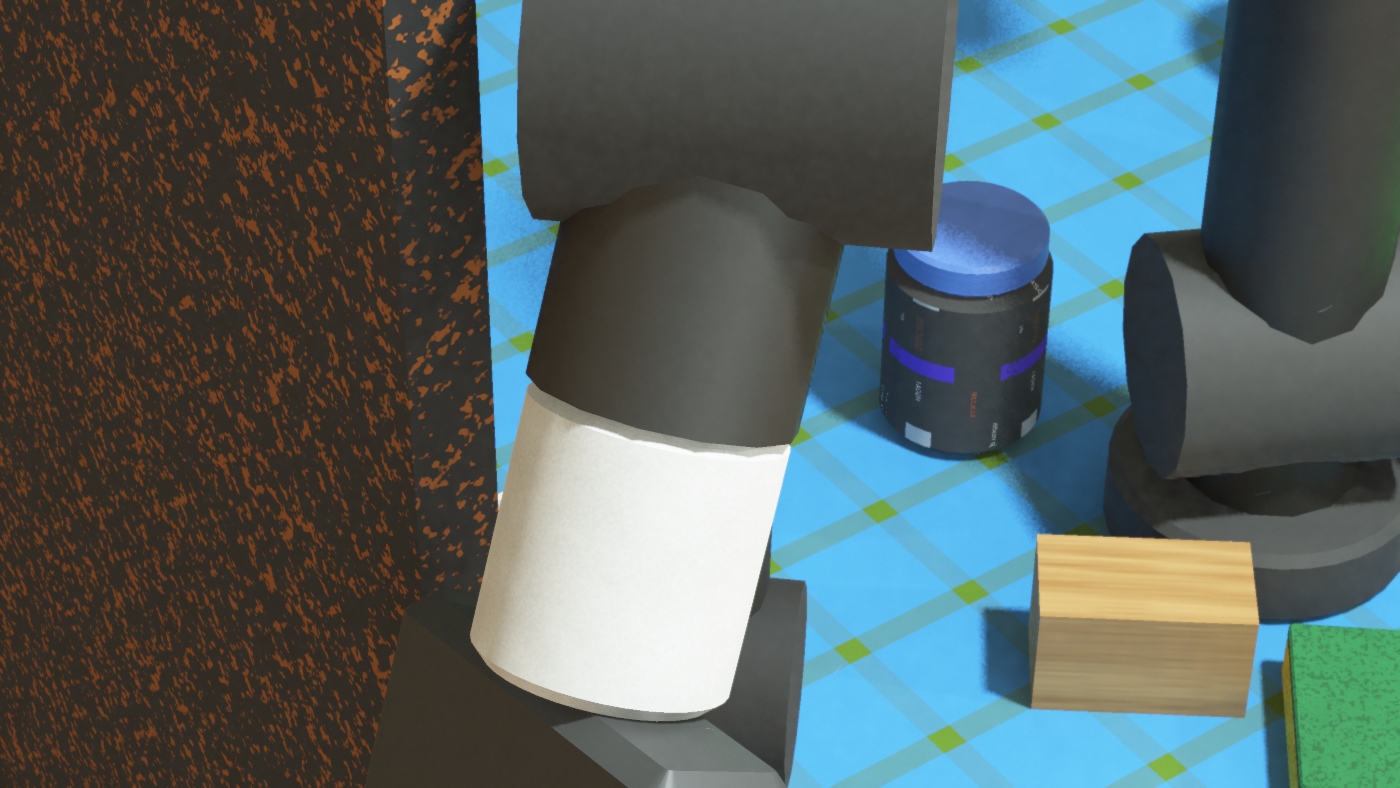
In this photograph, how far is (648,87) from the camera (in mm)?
591

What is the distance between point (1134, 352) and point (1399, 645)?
0.159 meters

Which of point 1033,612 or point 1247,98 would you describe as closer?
point 1247,98

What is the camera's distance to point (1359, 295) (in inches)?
49.38

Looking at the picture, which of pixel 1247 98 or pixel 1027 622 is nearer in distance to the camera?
pixel 1247 98

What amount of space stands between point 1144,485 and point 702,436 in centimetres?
74.4

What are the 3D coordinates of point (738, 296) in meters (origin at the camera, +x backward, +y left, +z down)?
(-0.606, -0.007, -0.018)

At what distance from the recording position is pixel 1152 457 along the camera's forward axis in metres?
1.320

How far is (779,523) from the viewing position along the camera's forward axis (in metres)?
1.366

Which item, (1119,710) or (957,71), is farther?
(957,71)

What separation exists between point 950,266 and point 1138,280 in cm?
7.6

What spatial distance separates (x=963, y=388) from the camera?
1.370 m

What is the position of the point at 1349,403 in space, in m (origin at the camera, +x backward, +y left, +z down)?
(-1.271, -0.250, 0.004)

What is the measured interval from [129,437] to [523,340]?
2.054ft

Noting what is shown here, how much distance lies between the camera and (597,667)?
0.620 metres

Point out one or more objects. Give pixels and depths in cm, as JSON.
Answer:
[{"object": "block", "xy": [1142, 626], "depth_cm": 125.2}]

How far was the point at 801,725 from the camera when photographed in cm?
127.6

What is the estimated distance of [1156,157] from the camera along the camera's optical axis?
5.149 feet
